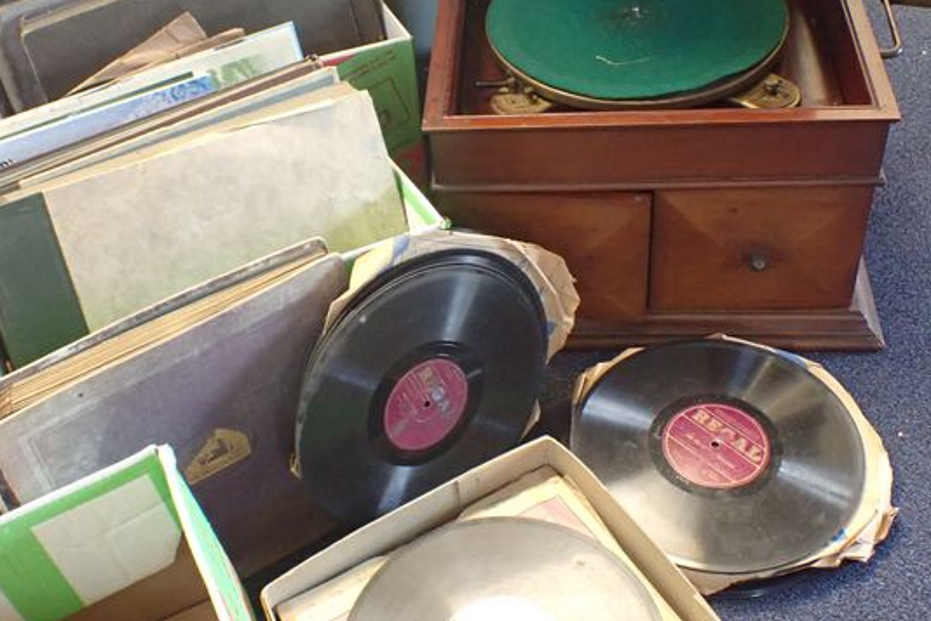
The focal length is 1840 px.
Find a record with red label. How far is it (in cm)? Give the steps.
Pixel: (722, 454)
Opposite edges: (583, 398), (855, 506)
Apparent span = sqrt((855 - 583)^2 + (506 - 398)^2) = 293 px
True span ≈ 23.3 cm
Distance from the camera = focal length * true span / apparent span = 1840 * 23.3 / 293 = 146.3 cm
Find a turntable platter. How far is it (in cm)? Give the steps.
Pixel: (637, 25)
Opposite edges: (487, 28), (787, 18)
Apparent span = sqrt((787 - 487)^2 + (28 - 18)^2) = 300 px
True span ≈ 25.2 cm
Distance from the camera = focal length * true span / apparent span = 1840 * 25.2 / 300 = 154.6 cm
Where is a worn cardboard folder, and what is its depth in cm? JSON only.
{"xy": [175, 217], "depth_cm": 139.2}
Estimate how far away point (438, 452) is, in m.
1.439
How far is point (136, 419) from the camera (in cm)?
133.2
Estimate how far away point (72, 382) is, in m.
1.284
